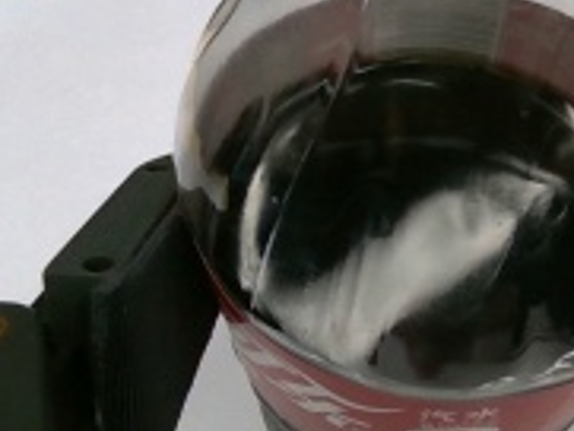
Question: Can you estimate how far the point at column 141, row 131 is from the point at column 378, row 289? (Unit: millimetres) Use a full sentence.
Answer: Between the point at column 378, row 289 and the point at column 141, row 131, the distance is 201 millimetres.

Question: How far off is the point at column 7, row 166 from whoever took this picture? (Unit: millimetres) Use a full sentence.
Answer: The camera is separated from the point at column 7, row 166 by 250 millimetres.

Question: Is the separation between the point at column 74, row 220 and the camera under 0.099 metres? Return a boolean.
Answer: false

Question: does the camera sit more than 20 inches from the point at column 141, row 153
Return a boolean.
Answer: false

